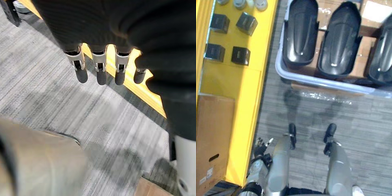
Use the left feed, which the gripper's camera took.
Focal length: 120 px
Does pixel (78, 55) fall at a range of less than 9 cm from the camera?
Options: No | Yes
No
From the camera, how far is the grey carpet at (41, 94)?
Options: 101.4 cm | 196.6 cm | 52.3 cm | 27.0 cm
52.3 cm
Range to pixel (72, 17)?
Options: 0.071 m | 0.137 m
0.071 m
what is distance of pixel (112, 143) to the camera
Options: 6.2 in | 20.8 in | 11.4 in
20.8 in
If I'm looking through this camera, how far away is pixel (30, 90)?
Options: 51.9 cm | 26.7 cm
51.9 cm
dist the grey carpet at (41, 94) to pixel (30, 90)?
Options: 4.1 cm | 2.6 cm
4.1 cm
